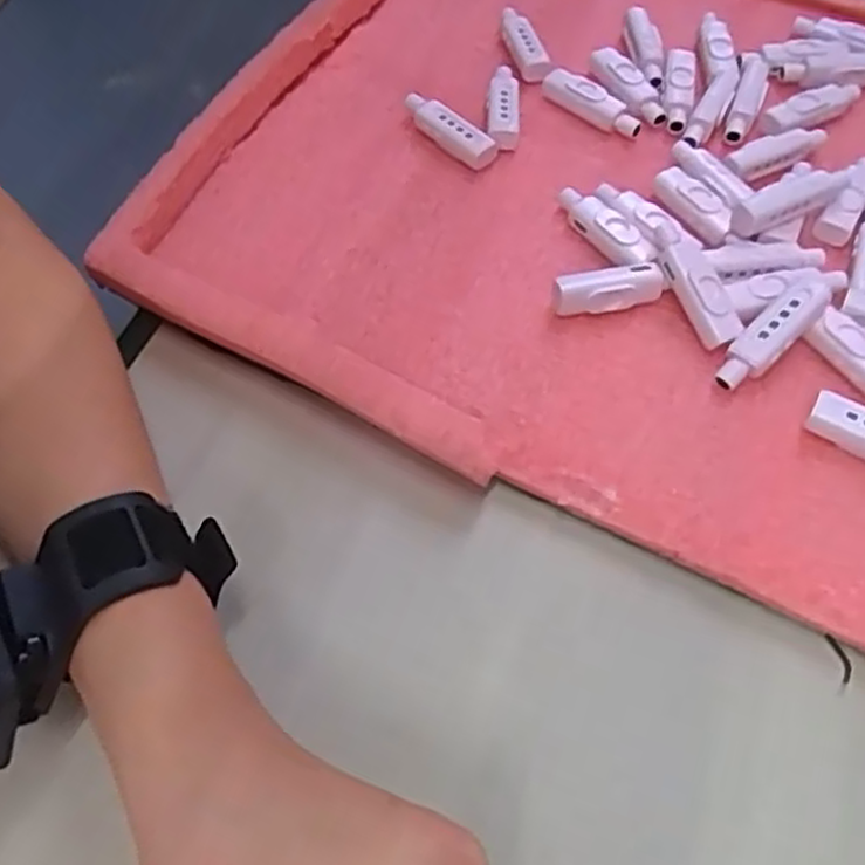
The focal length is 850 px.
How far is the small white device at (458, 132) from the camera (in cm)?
42.0
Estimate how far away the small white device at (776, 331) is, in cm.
33.7
